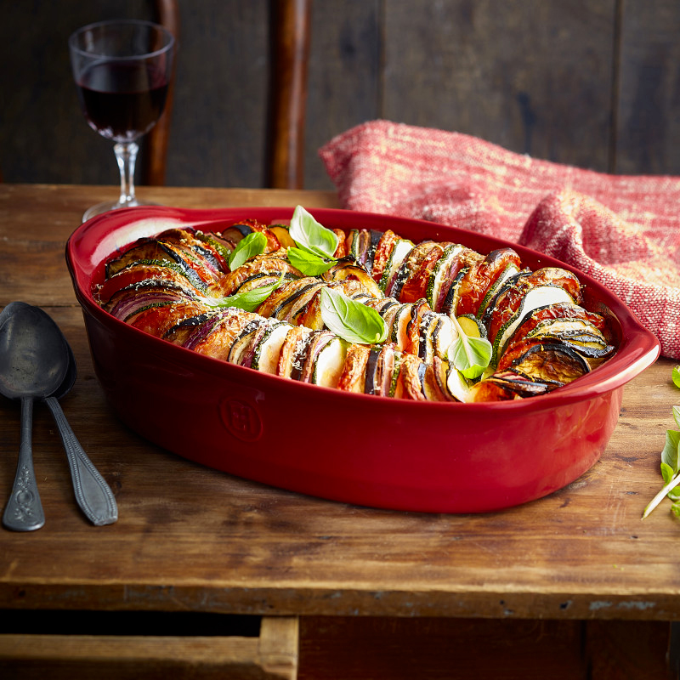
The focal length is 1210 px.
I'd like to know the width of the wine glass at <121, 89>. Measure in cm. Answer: 8.2 centimeters
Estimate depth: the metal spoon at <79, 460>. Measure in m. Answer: 0.803 meters
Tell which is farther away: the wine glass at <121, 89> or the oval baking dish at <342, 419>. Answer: the wine glass
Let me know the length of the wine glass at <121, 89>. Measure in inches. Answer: 6.8 inches
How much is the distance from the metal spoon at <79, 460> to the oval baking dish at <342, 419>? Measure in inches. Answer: 7.5 inches
